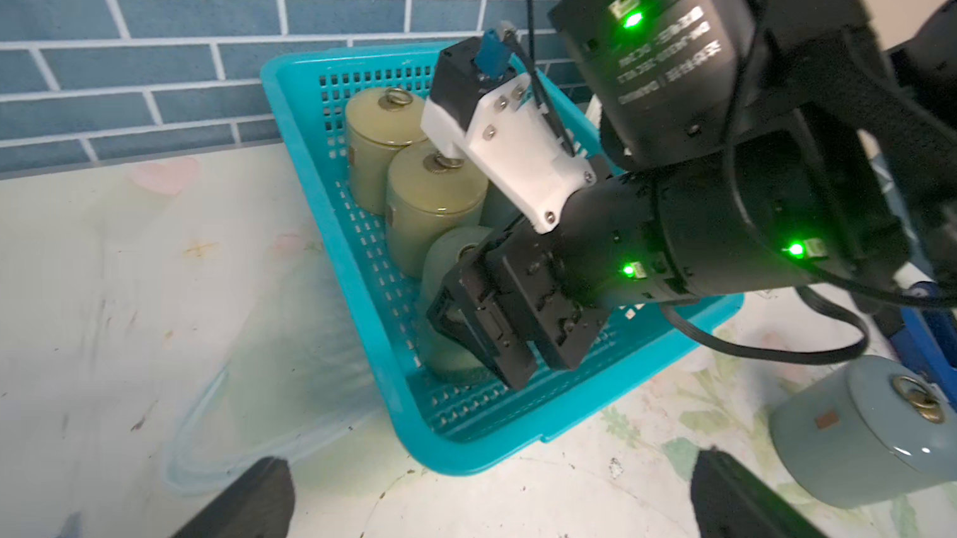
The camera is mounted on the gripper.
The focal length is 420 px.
Is the separation between the shallow teal-blue perforated plastic basket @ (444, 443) and the tool tip below 2 inches? Return a boolean. -> false
